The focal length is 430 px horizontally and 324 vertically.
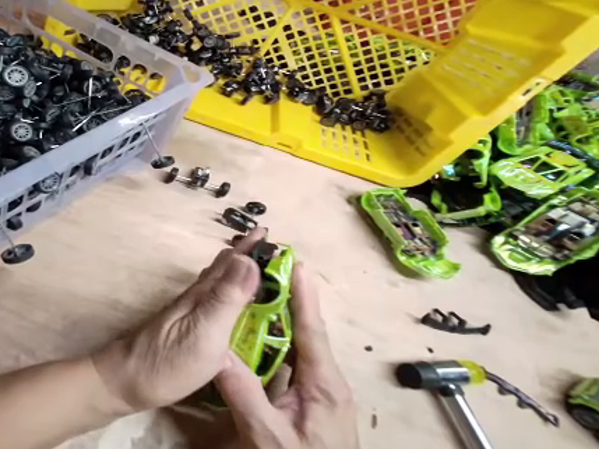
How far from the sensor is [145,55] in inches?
12.57

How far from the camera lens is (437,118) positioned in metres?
0.544

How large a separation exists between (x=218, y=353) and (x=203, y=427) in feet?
0.393

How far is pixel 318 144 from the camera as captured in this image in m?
0.542

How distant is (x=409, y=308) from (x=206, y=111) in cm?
32.5

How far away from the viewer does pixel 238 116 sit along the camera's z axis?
50.3 cm

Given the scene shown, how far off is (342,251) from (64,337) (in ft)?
0.914

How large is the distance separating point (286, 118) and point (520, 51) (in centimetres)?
23.3

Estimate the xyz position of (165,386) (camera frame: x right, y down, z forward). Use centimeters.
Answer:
(-6.3, 9.9, 21.2)

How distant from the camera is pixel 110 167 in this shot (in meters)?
0.339

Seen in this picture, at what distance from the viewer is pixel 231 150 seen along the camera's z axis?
480mm

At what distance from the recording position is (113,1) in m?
0.462

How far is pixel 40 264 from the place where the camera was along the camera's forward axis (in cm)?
29.5

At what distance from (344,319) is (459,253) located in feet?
0.680

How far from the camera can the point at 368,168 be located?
21.54 inches

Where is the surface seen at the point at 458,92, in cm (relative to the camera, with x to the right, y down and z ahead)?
(16.6, -19.6, 53.5)

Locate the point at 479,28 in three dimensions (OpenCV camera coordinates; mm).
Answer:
(199, -302, 552)
